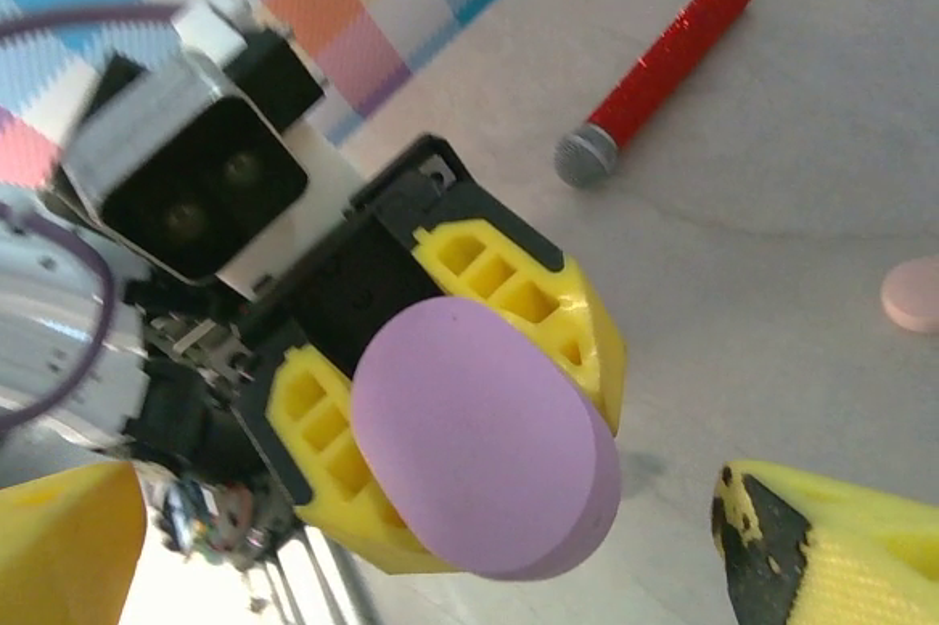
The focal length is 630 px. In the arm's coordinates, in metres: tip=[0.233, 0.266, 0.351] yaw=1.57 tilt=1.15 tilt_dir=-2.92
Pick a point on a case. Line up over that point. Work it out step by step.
Case: pixel (481, 433)
Going straight down, the gripper lands at: (483, 527)
Gap right in the picture ≈ 0.001 m
Gap up in the picture ≈ 0.017 m
Picture right, in the arm's axes = (cos(yaw), sin(yaw)) = (cos(1.57), sin(1.57)) = (0.001, 1.000)
Picture up, in the arm's axes = (-sin(yaw), cos(yaw)) = (-1.000, 0.001)
Move = gap right × picture right + gap up × picture up = 0.001 × (0.001, 1.000) + 0.017 × (-1.000, 0.001) = (-0.017, 0.001) m
New position = tip + move = (0.233, 0.266) + (-0.017, 0.001) = (0.216, 0.267) m
Length of the move = √((-0.017)² + 0.001²) = 0.017 m
Lined up to begin with (within 0.02 m)? 0.017 < 0.02, so yes
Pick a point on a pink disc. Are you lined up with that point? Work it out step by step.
Pink disc: pixel (910, 293)
Going straight down, the gripper lands at: (483, 527)
Gap right in the picture ≈ 0.153 m
Gap up in the picture ≈ 0.168 m
Picture right, in the arm's axes = (cos(yaw), sin(yaw)) = (cos(1.57), sin(1.57)) = (0.001, 1.000)
Picture up, in the arm's axes = (-sin(yaw), cos(yaw)) = (-1.000, 0.001)
Move = gap right × picture right + gap up × picture up = 0.153 × (0.001, 1.000) + 0.168 × (-1.000, 0.001) = (-0.168, 0.153) m
New position = tip + move = (0.233, 0.266) + (-0.168, 0.153) = (0.065, 0.419) m
Length of the move = √((-0.168)² + 0.153²) = 0.227 m
Lined up (within 0.02 m)? 0.227 ≥ 0.02, so no
